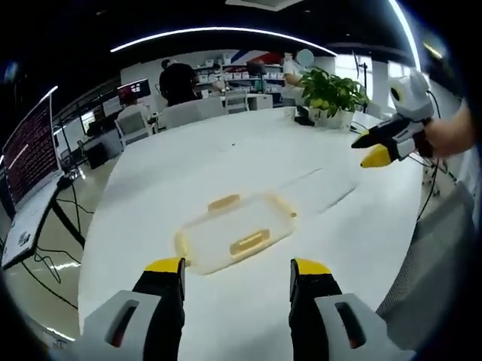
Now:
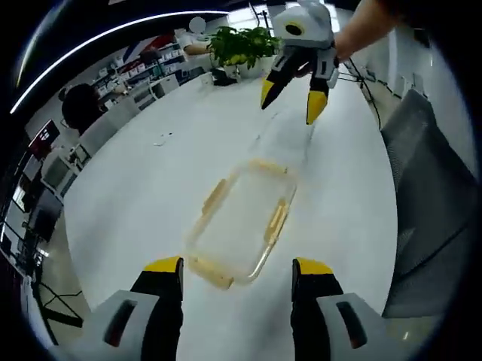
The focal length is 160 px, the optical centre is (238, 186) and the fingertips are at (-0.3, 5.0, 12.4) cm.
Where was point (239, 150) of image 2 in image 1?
[276, 181]
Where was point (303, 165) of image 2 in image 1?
[315, 217]
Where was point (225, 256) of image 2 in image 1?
[200, 247]
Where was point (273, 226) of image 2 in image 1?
[243, 245]
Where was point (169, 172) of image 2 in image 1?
[212, 172]
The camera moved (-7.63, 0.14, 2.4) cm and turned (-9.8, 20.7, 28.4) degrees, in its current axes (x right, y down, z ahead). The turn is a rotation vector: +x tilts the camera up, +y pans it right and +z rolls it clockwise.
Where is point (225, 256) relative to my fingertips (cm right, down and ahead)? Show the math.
Same point in image 1: (200, 247)
Lens distortion: small
Without the rotation = (200, 247) rotated by (9.8, -20.7, -28.4) degrees = (169, 249)
Shift in x = 169 − 225 = -56 px
Pixels from centre = 169 − 238 = -69 px
Depth = (focal length × move right − pixels from centre × move ahead) / shift = (160 × (-7.63) − (-69) × 2.4) / (-56) = (-1220.8 − (-165.6)) / (-56) = -1055.2 / (-56) = 18.8 cm
Right of the camera ≈ -1.7 cm
Down from the camera ≈ 8.9 cm
Offset = (right, down, depth) − fingertips = (-1.7, 8.9, 18.8) − (-0.3, 5.0, 12.4) = (-1.4, 3.9, 6.4) cm
Between the fingers? no
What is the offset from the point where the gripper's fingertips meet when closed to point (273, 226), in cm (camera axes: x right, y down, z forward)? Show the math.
Same point in image 1: (243, 245)
Lens distortion: small
Without the rotation = (243, 245) rotated by (9.8, -20.7, -28.4) degrees = (208, 222)
Shift in x = 208 − 273 = -65 px
Pixels from centre = 208 − 238 = -30 px
Depth = (focal length × move right − pixels from centre × move ahead) / shift = (160 × (-7.63) − (-30) × 2.4) / (-65) = (-1220.8 − (-72)) / (-65) = -1148.8 / (-65) = 17.7 cm
Right of the camera ≈ 4.1 cm
Down from the camera ≈ 4.6 cm
Offset = (right, down, depth) − fingertips = (4.1, 4.6, 17.7) − (-0.3, 5.0, 12.4) = (4.4, -0.4, 5.3) cm
Between the fingers? no
